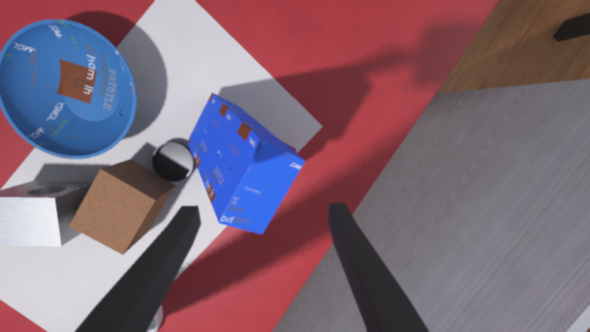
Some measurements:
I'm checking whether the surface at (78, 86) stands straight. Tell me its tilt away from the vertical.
About 90 degrees.

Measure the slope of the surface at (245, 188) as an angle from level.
About 27 degrees.

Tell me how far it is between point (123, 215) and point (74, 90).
About 18.0 cm.

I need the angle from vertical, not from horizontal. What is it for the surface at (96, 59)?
About 53 degrees.

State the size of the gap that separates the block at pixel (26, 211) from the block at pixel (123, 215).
About 0.7 cm.

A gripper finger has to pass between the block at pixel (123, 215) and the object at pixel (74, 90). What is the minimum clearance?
About 1.6 cm.

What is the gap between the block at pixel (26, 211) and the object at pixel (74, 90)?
About 4.1 cm.

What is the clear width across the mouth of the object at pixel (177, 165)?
About 5.1 cm.

